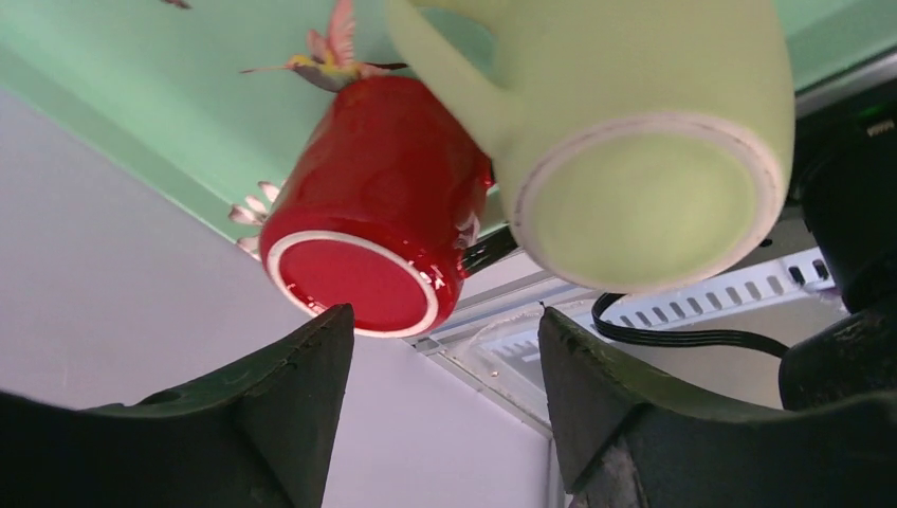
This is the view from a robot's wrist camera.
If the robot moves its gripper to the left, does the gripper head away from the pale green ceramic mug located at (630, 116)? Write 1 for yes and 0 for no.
1
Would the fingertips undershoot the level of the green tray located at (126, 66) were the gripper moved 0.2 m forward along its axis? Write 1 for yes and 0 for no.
0
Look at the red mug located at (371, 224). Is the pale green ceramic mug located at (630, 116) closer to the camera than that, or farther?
Closer.
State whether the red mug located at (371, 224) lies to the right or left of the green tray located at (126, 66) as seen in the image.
Right.
